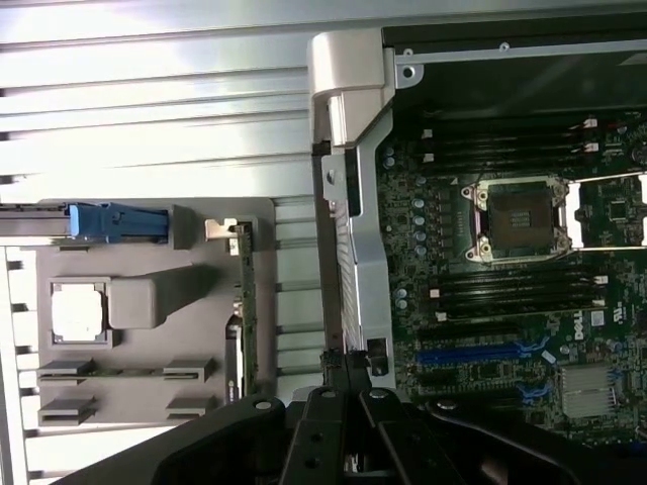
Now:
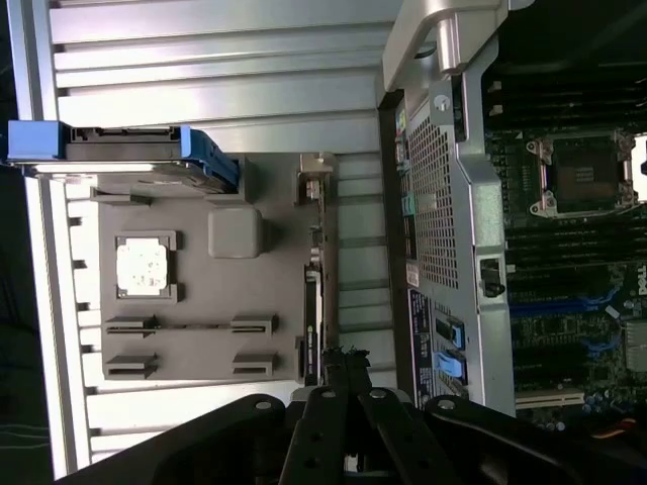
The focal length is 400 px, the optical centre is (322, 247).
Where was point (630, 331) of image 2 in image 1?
[565, 377]
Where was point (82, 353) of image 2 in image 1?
[21, 396]
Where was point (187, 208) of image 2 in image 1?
[124, 253]
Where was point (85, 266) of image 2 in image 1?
[26, 309]
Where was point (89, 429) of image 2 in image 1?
[29, 472]
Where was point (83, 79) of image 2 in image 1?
[24, 123]
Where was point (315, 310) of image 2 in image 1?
[236, 365]
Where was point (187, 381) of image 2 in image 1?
[126, 423]
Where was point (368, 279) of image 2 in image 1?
[306, 322]
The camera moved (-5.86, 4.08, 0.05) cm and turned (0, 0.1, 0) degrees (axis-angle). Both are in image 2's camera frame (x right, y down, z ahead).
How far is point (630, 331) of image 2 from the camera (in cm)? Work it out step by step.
In image 1: (565, 377)
Lens distortion: small
Without the rotation = (565, 377) rotated by (0, -0.1, 0) degrees = (564, 377)
Disparity in x = 564 − 630 = -66 px
Pixels from centre = 564 − 322 = 242 px
Depth = (focal length × move right − pixels from centre × move ahead) / disparity = (400 × (-5.86) − 242 × 0.05) / (-66) = (-2344 − 12.1) / (-66) = -2356.1 / (-66) = 35.7 cm
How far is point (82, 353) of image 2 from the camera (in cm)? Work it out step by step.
In image 1: (21, 396)
Lens distortion: small
Without the rotation = (21, 396) rotated by (0, -0.1, 0) degrees = (20, 396)
Disparity in x = 20 − 82 = -62 px
Pixels from centre = 20 − 322 = -302 px
Depth = (focal length × move right − pixels from centre × move ahead) / disparity = (400 × (-5.86) − (-302) × 0.05) / (-62) = (-2344 − (-15.1)) / (-62) = -2328.9 / (-62) = 37.6 cm
